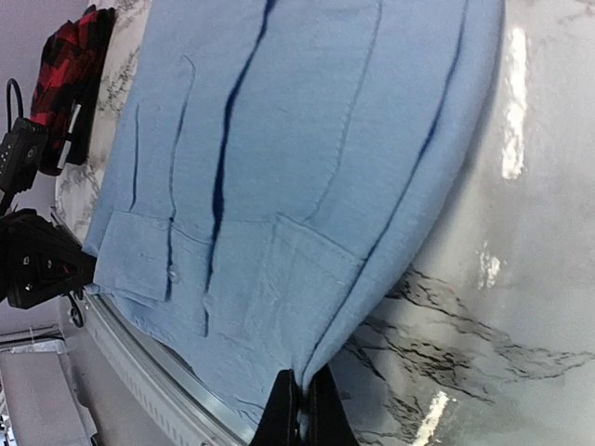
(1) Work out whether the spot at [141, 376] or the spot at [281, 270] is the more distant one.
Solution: spot at [141, 376]
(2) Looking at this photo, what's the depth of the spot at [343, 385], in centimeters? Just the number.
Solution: 12
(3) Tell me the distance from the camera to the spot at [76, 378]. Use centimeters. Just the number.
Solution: 53
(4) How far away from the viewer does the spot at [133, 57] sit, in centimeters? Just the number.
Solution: 26
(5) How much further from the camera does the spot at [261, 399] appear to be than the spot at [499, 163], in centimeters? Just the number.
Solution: 6
